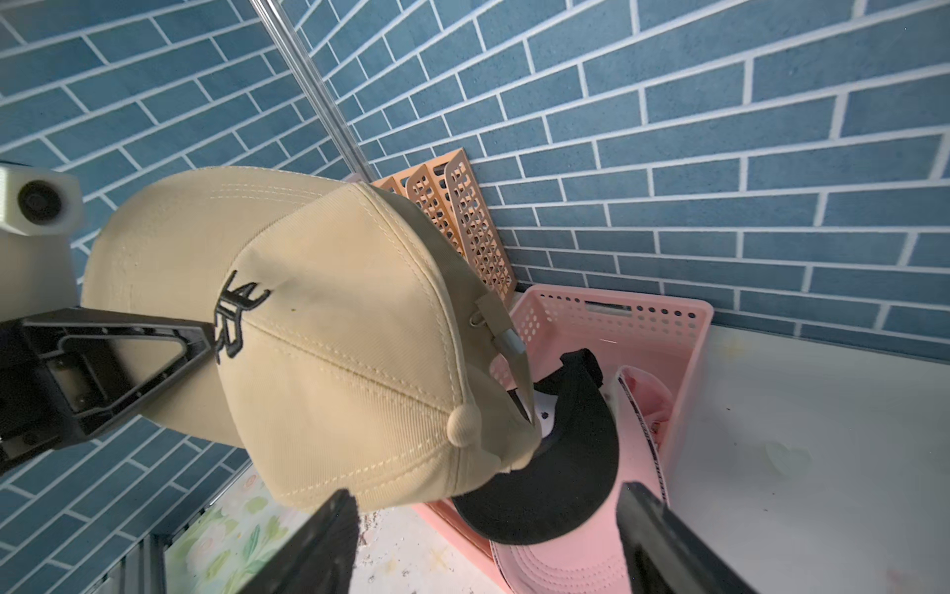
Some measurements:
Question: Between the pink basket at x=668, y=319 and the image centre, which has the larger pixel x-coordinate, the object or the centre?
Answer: The object

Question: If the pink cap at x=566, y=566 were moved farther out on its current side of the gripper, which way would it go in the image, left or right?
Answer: Right

